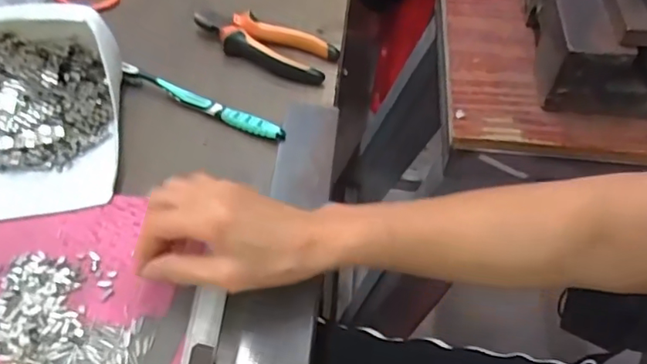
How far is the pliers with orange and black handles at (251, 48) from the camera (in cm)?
57.1
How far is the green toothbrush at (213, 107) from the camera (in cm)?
52.3
